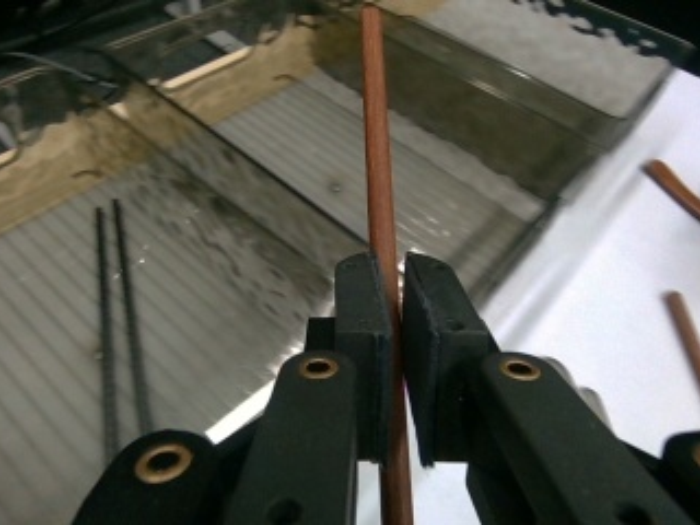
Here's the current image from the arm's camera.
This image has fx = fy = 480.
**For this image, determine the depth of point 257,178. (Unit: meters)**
0.236 m.

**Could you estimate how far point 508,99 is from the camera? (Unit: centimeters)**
29.9 cm.

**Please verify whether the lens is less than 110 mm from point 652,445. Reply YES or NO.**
NO.

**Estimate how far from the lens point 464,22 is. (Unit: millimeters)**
461 mm.

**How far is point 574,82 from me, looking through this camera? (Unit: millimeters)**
425 mm.

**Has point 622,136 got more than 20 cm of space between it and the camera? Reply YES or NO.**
YES.

